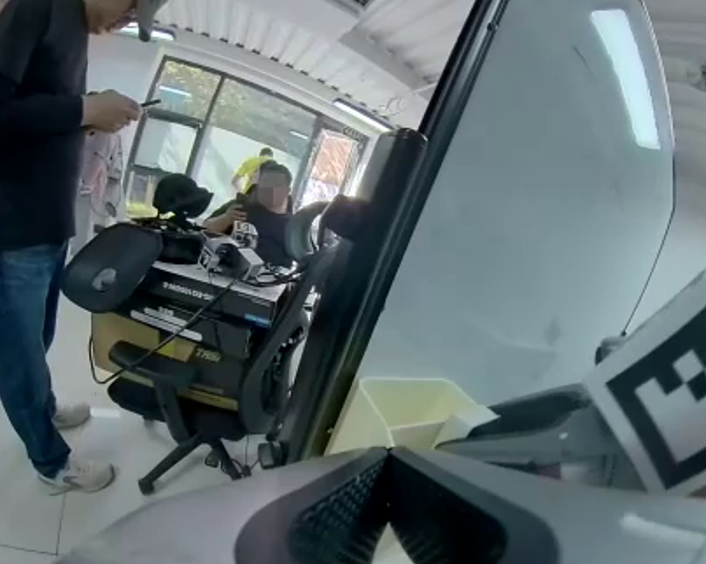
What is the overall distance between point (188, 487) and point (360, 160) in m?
4.19

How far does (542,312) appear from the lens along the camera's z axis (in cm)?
29.9

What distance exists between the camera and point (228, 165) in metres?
3.40

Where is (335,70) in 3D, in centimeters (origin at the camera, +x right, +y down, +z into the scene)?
(-26.2, -269.5, 294.3)

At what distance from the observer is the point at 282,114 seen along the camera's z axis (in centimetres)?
345.0

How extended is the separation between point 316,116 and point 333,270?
4236mm

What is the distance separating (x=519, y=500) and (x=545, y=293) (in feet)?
1.03

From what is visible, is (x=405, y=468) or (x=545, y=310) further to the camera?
(x=545, y=310)

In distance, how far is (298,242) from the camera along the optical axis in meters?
0.66

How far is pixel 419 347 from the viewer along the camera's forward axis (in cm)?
22.4

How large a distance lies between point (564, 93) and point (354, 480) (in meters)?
0.34

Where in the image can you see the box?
(416, 410)

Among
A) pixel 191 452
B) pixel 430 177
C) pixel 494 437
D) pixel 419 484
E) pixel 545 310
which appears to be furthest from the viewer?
pixel 191 452

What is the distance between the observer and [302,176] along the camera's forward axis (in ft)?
12.25

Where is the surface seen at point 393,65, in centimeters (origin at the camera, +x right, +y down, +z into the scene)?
(42.4, -257.4, 267.6)

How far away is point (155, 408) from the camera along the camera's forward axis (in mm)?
684

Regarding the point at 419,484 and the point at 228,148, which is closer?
the point at 419,484

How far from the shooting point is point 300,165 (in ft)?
12.20
